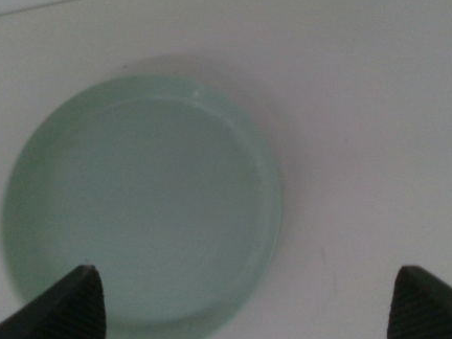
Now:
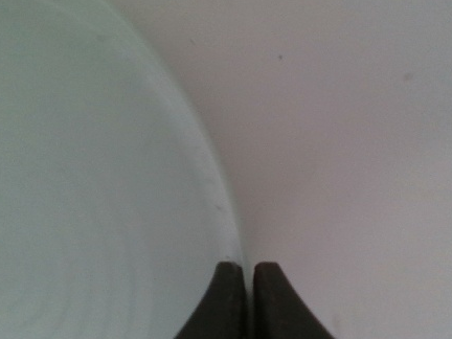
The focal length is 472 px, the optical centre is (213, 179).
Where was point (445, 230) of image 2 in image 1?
[350, 204]
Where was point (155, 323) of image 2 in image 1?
[214, 249]
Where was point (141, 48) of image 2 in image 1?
[217, 122]
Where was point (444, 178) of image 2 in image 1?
[347, 181]
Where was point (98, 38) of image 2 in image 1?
[199, 117]
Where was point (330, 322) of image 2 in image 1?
[300, 252]
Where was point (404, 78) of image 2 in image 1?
[328, 140]
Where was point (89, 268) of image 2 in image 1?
[182, 221]
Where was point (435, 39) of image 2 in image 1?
[339, 125]
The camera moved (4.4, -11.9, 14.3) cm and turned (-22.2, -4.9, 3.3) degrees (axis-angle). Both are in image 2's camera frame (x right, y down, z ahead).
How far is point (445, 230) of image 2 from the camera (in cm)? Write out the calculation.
Match in image 1: (350, 204)
Lens distortion: small
Without the rotation = (350, 204) rotated by (22.2, 4.9, -3.3) degrees = (401, 2)
Shift in y = 2 - 230 = -228 px
Pixels from centre = 2 - 179 = -177 px
Depth = (focal length * move down - pixels from centre * move ahead) / shift = (472 * (-11.9) - (-177) * 14.3) / (-228) = (-5616.8 - (-2531.1)) / (-228) = -3085.7 / (-228) = 13.5 cm
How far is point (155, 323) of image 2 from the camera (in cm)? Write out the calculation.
Match in image 1: (214, 249)
Lens distortion: small
Without the rotation = (214, 249) rotated by (22.2, 4.9, -3.3) degrees = (254, 62)
Shift in y = 62 - 323 = -261 px
Pixels from centre = 62 - 179 = -117 px
Depth = (focal length * move down - pixels from centre * move ahead) / shift = (472 * (-11.9) - (-117) * 14.3) / (-261) = (-5616.8 - (-1673.1)) / (-261) = -3943.7 / (-261) = 15.1 cm
